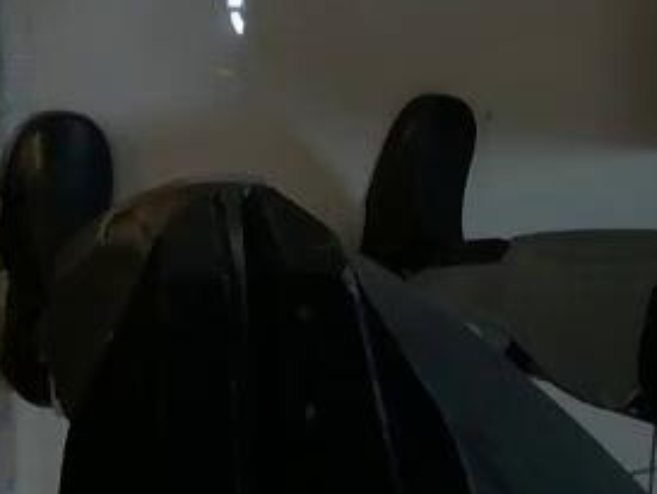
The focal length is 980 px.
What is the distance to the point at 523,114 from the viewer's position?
715 millimetres

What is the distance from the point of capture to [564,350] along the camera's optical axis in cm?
48.1

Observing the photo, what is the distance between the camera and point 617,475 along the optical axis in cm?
10.1

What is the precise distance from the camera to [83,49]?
57.9 centimetres

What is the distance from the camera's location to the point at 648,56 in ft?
2.447

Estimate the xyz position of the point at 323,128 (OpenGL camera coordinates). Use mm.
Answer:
(-3, 79, -656)

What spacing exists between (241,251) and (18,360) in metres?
0.560

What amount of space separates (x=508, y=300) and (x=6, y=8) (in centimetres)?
32.6

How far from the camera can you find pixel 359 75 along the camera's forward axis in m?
0.654

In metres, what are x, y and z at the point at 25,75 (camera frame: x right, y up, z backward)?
(-0.182, 0.103, -0.569)

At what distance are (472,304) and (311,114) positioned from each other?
178 mm

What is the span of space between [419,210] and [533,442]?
577mm

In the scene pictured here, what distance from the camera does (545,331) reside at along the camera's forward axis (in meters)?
0.493

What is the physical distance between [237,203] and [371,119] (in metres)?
0.572

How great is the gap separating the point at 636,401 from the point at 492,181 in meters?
0.299

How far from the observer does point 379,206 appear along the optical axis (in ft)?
2.231

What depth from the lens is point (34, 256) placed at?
0.585 metres

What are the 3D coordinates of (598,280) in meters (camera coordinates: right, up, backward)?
(0.120, -0.013, -0.471)
